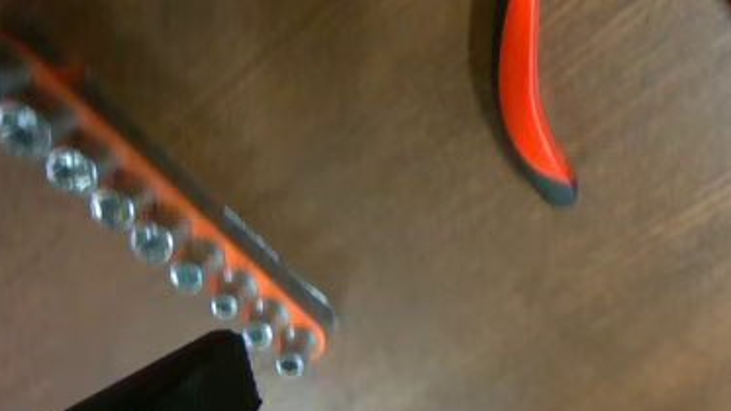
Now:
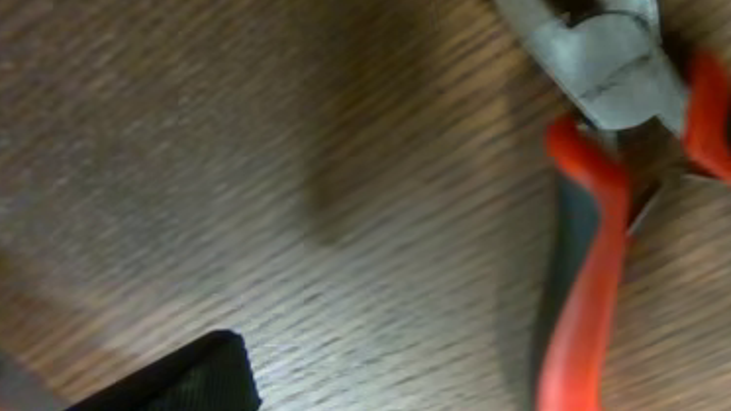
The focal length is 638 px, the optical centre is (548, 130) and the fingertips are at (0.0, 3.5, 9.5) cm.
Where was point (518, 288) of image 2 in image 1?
[478, 6]
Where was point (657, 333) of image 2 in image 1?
[574, 53]
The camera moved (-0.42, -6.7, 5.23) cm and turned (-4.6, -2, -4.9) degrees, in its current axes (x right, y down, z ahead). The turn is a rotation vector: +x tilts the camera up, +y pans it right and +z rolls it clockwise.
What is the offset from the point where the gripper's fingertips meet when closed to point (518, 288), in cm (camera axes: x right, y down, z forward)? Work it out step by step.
Match in image 1: (478, 6)
Lens distortion: small
With the camera's turn undone = (478, 6) rotated by (4.6, 2, 4.9) degrees = (513, -52)
Shift in y = -52 − 288 = -340 px
Pixels from centre = -52 − 130 = -182 px
Depth = (focal length × move down − pixels from centre × move ahead) / shift = (638 × (-6.7) − (-182) × 5.23) / (-340) = (-4274.6 − (-951.86)) / (-340) = -3322.74 / (-340) = 9.8 cm
Right of the camera = (x − centre x) × depth / focal length = (518 − 548) × 9.8 / 638 = -0.5 cm
Down from the camera = (y − centre y) × depth / focal length = (288 − 130) × 9.8 / 638 = 2.4 cm
Offset = (right, down, depth) − fingertips = (-0.5, 2.4, 9.8) − (0.0, 3.5, 9.5) = (-0.5, -1.1, 0.3) cm
If I closed now, would that point be between the fingertips? maybe
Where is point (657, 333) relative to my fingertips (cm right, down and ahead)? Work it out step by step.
Match in image 1: (574, 53)
Lens distortion: small
With the camera's turn undone = (574, 53) rotated by (4.6, 2, 4.9) degrees = (606, 4)
Shift in y = 4 − 333 = -329 px
Pixels from centre = 4 − 130 = -126 px
Depth = (focal length × move down − pixels from centre × move ahead) / shift = (638 × (-6.7) − (-126) × 5.23) / (-329) = (-4274.6 − (-658.98)) / (-329) = -3615.62 / (-329) = 11.0 cm
Right of the camera = (x − centre x) × depth / focal length = (657 − 548) × 11.0 / 638 = 1.9 cm
Down from the camera = (y − centre y) × depth / focal length = (333 − 130) × 11.0 / 638 = 3.5 cm
Offset = (right, down, depth) − fingertips = (1.9, 3.5, 11.0) − (0.0, 3.5, 9.5) = (1.9, 0.0, 1.5) cm
If I closed now, would that point be between the fingertips? maybe
